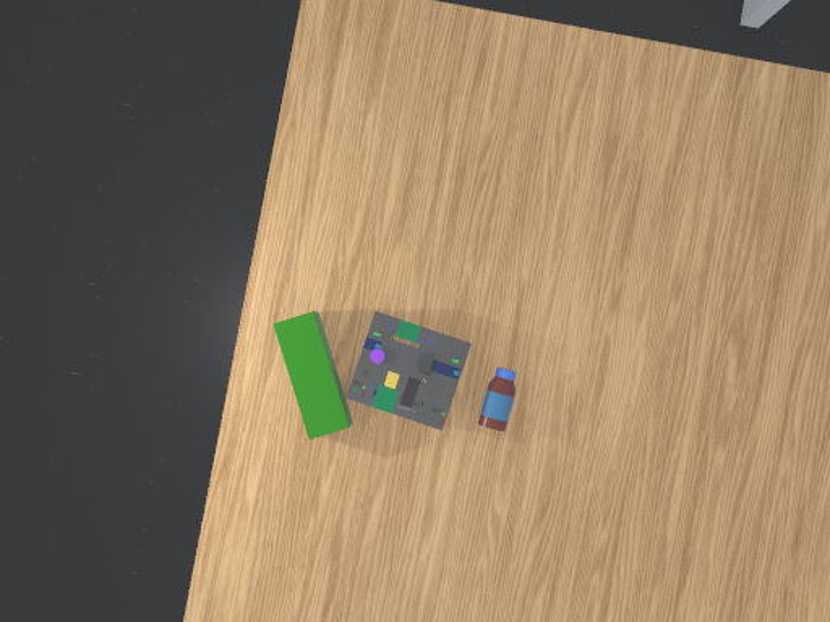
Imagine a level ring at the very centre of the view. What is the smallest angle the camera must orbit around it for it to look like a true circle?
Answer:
1 degree
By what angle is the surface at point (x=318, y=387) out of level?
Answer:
0 degrees
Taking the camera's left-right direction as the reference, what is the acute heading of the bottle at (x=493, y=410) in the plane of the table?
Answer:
75 degrees
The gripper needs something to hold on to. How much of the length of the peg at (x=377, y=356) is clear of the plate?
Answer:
0.8 centimeters
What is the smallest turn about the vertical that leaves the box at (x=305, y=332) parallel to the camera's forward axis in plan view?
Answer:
18 degrees
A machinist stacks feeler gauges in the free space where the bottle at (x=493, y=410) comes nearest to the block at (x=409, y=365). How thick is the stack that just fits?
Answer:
4.6 centimeters
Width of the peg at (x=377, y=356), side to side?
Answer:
2.1 centimeters
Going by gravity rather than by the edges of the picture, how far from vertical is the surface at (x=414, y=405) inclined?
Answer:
90 degrees
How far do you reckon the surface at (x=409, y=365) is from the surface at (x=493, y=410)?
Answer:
14.1 centimeters
